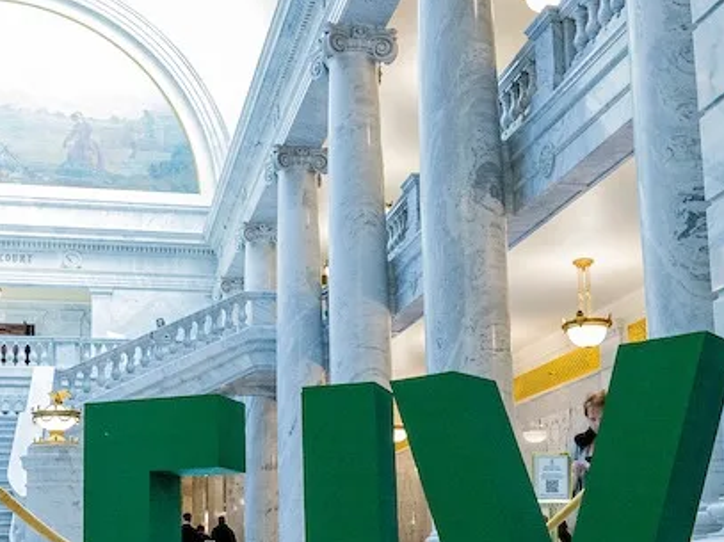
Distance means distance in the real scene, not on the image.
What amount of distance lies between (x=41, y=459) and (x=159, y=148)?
63.4 ft

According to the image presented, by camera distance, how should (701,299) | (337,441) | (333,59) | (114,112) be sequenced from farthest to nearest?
1. (114,112)
2. (333,59)
3. (701,299)
4. (337,441)

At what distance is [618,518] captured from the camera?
3570mm

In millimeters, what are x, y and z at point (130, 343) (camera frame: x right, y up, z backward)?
(-3582, -1138, -20314)

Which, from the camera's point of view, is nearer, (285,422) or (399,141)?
(285,422)

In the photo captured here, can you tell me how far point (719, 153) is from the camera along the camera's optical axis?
17.1 ft

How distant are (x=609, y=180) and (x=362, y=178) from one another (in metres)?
2.64

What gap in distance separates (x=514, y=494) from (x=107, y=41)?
88.5 ft

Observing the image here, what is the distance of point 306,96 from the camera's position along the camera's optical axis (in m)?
16.6

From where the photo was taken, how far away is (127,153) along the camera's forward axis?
29.2m

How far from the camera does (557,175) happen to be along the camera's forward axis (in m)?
10.8

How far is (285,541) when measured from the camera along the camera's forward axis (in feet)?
50.8

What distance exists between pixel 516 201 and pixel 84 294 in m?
20.1

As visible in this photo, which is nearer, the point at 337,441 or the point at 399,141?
the point at 337,441

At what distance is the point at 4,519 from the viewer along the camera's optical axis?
1334 cm

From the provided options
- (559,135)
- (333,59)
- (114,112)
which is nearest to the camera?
(559,135)

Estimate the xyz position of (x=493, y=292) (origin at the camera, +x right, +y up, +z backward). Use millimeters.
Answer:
(1060, -175, -10511)

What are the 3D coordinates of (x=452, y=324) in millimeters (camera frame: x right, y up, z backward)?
(718, -424, -10320)

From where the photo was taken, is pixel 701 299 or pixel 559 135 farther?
pixel 559 135

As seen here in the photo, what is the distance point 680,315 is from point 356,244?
8.09 m

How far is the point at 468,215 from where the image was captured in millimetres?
10737

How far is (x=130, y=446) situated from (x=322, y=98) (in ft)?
40.4

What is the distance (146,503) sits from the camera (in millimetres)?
4338
